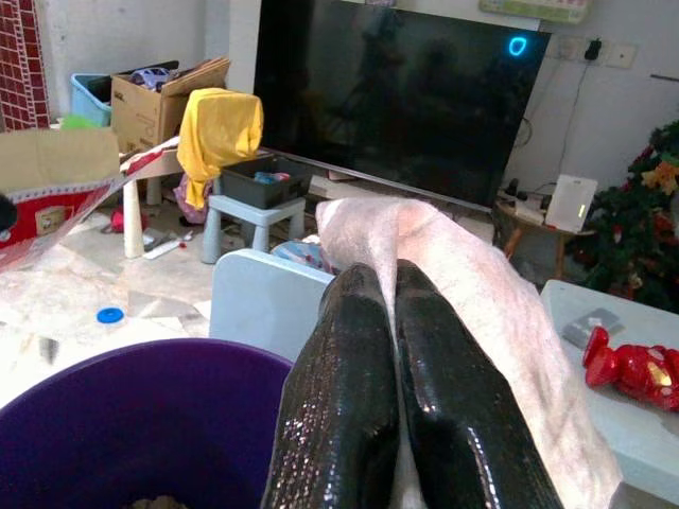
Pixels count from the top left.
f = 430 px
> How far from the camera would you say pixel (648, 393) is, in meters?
Approximately 0.60 meters.
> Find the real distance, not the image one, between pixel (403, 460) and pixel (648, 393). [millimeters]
Roughly 711 millimeters.
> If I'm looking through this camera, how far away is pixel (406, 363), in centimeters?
Its depth is about 7 centimeters.
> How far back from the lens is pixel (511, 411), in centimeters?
About 6 centimeters from the camera.
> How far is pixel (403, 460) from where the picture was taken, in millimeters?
Estimated at 62 millimeters.
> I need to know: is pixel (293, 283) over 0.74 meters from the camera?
no
